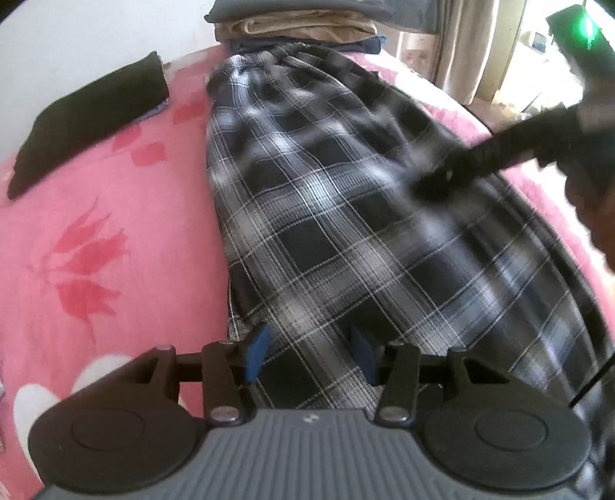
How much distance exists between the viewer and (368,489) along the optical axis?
3.7cm

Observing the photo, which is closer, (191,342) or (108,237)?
(191,342)

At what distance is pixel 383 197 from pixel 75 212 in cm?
30.1

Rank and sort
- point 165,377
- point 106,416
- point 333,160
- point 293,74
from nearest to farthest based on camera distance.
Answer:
point 106,416
point 165,377
point 333,160
point 293,74

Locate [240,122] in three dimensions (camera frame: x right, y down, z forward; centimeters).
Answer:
(-6.3, -12.6, 23.5)

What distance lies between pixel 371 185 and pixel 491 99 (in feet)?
5.689

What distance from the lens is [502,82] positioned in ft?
3.600

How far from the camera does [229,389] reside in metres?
0.069

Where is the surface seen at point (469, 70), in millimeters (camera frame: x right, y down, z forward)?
(778, -919, 991)

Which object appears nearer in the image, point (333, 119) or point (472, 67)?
point (333, 119)

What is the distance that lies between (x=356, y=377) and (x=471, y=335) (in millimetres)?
71

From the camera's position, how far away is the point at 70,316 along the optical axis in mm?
173

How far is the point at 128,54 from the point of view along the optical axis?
2.708 ft

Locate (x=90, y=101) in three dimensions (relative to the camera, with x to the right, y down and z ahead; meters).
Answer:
(-0.334, -0.244, 0.287)

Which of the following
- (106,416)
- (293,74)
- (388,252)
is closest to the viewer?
(106,416)

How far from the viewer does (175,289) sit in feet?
0.611

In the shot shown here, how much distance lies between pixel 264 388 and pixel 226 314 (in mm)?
57

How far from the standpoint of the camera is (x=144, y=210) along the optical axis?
222 mm

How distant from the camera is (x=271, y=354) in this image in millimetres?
148

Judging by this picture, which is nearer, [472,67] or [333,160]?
[333,160]

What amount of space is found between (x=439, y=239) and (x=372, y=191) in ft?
0.184

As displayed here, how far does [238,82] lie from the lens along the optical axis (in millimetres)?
259

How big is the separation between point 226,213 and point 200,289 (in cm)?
5.6
